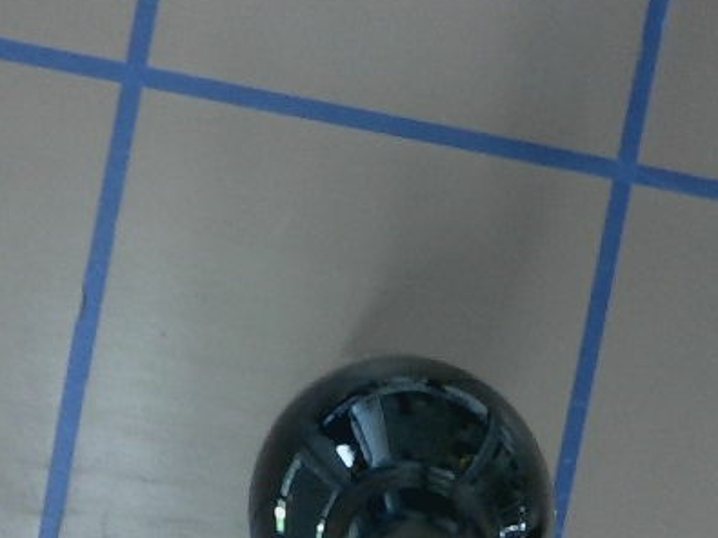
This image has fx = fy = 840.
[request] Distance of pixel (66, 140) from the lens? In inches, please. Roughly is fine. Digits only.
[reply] 16
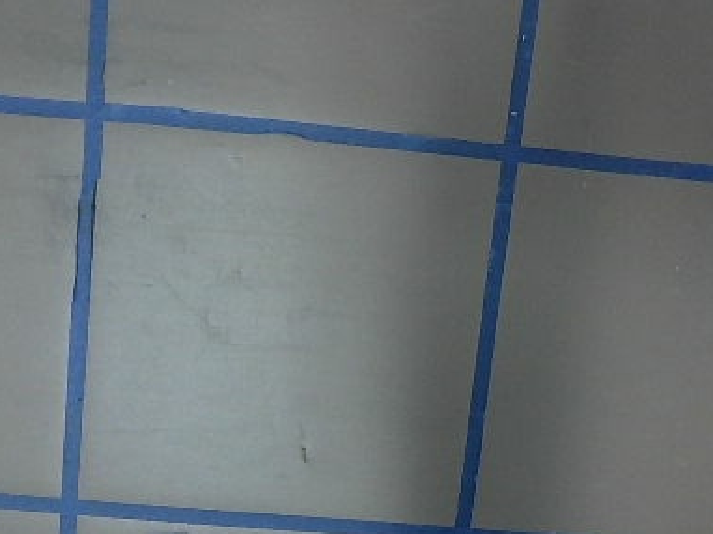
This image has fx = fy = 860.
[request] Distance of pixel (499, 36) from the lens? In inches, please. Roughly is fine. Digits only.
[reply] 19
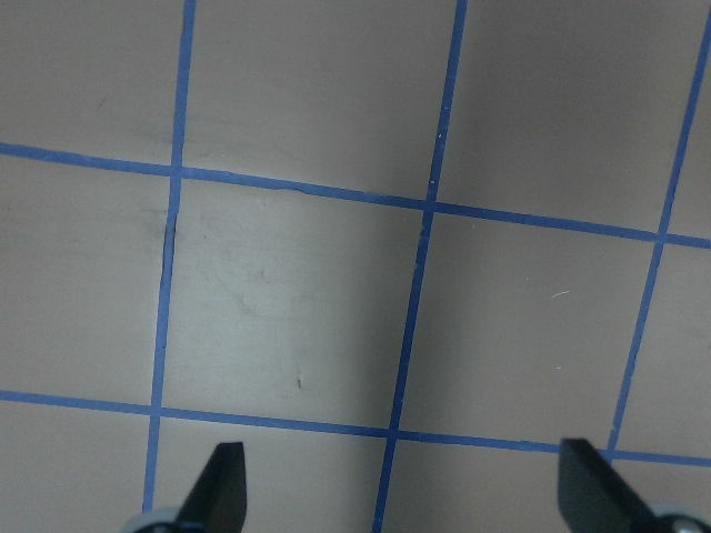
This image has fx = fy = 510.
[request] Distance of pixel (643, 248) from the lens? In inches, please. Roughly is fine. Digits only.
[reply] 21
